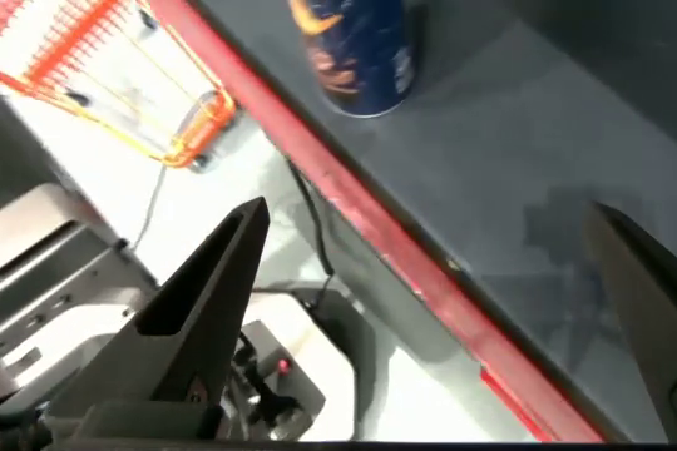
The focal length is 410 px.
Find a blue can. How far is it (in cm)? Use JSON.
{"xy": [352, 29], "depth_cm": 19.0}
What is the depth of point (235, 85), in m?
0.292
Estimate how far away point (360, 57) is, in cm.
21.0
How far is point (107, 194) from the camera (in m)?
1.347
